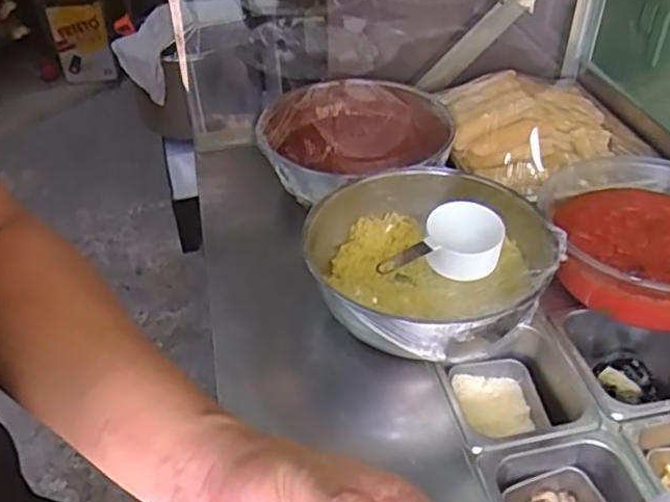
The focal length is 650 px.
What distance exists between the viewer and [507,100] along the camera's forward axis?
111.4 centimetres

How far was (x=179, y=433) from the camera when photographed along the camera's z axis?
13.23 inches

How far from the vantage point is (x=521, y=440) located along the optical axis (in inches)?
27.93

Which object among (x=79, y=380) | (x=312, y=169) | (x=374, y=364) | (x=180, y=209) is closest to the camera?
(x=79, y=380)

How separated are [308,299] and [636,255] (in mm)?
439

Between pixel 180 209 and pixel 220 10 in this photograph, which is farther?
pixel 180 209

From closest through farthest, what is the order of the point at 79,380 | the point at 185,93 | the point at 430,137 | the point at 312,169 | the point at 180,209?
the point at 79,380, the point at 312,169, the point at 430,137, the point at 185,93, the point at 180,209

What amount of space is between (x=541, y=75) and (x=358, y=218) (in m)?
0.57

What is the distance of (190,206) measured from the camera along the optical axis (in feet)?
6.75

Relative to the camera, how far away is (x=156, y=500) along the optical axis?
1.110 feet

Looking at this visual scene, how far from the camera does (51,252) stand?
0.42 meters

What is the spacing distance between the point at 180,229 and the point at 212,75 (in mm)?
539

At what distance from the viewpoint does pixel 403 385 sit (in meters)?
0.82

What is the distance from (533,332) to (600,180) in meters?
0.30

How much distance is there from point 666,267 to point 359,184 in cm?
40.9

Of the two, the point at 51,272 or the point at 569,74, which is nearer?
the point at 51,272

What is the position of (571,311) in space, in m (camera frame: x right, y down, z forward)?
(0.309, 0.079, 0.854)

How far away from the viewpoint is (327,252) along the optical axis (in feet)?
3.00

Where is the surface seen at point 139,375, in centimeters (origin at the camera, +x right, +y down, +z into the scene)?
(-10.7, 6.9, 36.1)

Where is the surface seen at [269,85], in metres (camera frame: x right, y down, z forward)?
(-0.165, -0.421, 1.661)

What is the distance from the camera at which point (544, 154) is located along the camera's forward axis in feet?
3.65

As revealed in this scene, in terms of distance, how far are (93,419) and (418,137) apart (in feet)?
2.87

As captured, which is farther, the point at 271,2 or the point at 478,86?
the point at 271,2
